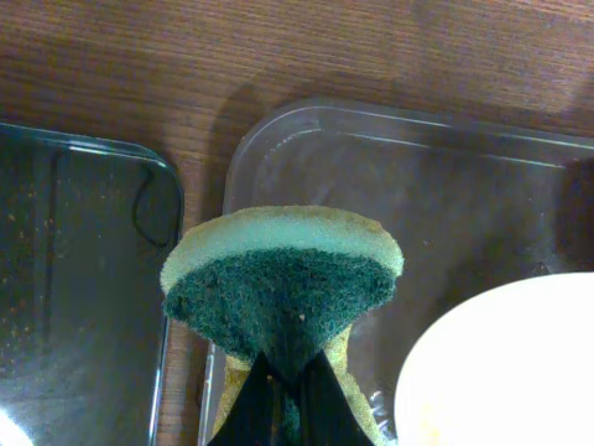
What's the depth of pixel (126, 58) in this frame?
=> roughly 204 mm
What's the depth of pixel (540, 115) in this frame?
=> roughly 223 mm
What's the depth of pixel (511, 249) in this frame?
=> roughly 233 mm
What's the depth of pixel (142, 213) in this frame?
=> roughly 214 mm
What's the depth of pixel (483, 221) in this frame?
=> roughly 229 mm
What's the depth of pixel (495, 125) in this frame?
=> roughly 217 mm
